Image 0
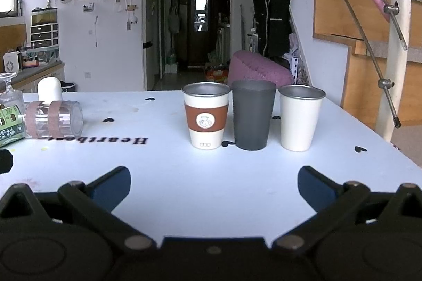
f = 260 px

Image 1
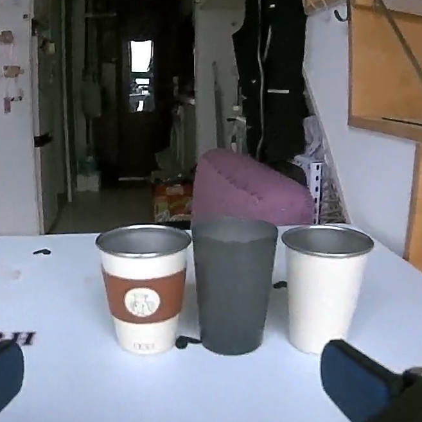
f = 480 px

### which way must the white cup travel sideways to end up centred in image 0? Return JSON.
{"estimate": "left"}

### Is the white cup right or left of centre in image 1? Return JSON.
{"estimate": "left"}

